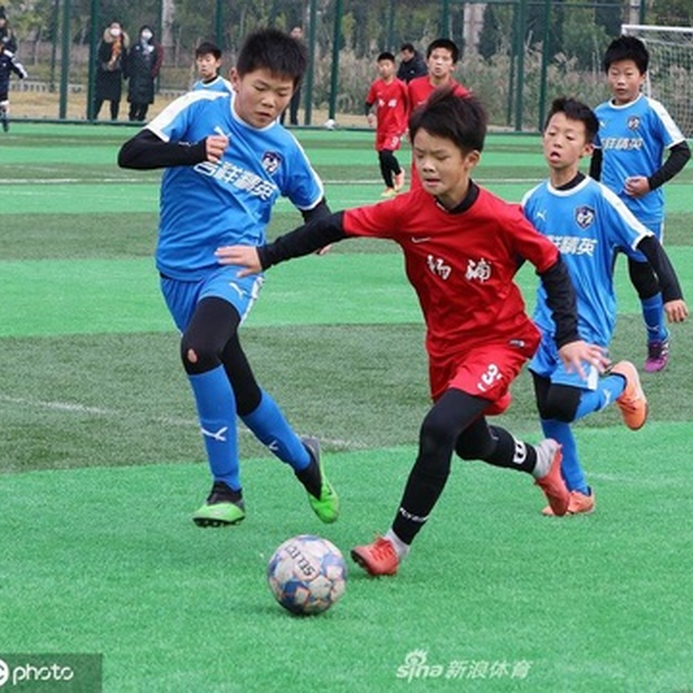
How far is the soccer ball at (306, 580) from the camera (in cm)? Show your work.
Opposite edges: (306, 534), (306, 616)
Actual size ~ 25.9 cm
Size in pixels = 616 - 534 = 82 px
Focal length ~ 2090 px
Distance from the camera = focal length * actual size / size in pixels = 2090 * 25.9 / 82 = 660.1 cm
